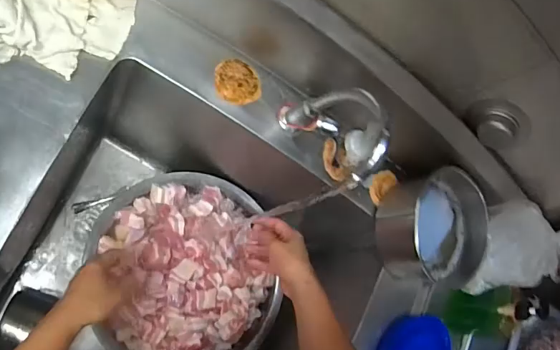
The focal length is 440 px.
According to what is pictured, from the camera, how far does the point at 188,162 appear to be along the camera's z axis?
2.912 ft

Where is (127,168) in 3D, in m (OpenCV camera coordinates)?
(-0.312, -0.013, 0.869)

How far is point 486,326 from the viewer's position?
27.40 inches

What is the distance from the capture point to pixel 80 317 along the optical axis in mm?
469

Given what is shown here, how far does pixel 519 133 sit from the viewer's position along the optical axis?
0.59 m

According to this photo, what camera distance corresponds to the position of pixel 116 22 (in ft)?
1.84

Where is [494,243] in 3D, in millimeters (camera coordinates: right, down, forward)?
(351, 100, 640)

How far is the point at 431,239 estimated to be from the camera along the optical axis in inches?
25.95

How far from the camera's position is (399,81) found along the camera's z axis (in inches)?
23.17

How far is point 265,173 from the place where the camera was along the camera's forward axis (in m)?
0.90

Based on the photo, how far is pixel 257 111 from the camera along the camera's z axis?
0.64 meters
